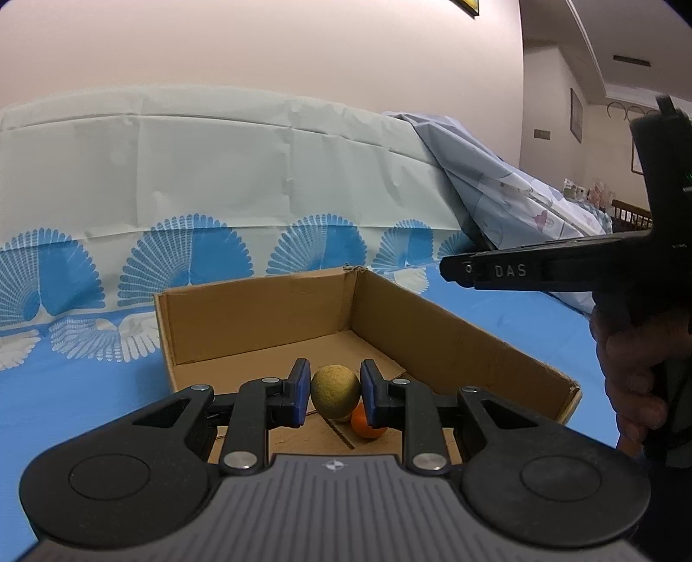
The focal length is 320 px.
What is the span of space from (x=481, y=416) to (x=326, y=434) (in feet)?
0.859

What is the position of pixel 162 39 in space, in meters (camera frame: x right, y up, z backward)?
(-0.415, 0.594, -0.504)

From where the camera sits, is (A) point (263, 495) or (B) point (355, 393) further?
(B) point (355, 393)

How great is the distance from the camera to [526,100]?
2.226 metres

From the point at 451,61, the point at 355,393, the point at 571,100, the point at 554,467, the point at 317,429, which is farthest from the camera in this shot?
the point at 571,100

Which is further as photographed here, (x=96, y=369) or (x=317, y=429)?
(x=96, y=369)

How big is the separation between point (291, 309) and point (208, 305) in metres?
0.115

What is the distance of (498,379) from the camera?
0.295 metres

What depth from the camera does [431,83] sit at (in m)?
1.049

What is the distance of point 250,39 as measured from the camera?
632mm

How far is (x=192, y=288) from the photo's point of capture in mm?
345

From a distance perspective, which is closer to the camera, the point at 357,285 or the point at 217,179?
the point at 357,285

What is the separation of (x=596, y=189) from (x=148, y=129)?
3.645 m

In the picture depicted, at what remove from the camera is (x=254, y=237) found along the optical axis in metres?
0.637

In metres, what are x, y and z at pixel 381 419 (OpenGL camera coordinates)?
(0.015, -0.043, -0.099)

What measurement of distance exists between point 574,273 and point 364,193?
0.712 meters

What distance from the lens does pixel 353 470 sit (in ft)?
0.188

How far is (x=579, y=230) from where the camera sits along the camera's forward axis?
734 millimetres

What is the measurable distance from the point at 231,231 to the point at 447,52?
1226 mm

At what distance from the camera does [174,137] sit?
1.632 feet

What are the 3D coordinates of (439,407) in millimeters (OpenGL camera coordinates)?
(32, -37, -92)

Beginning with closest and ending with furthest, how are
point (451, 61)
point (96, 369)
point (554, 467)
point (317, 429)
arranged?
point (554, 467) → point (317, 429) → point (96, 369) → point (451, 61)

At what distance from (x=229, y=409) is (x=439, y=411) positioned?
6.6 cm
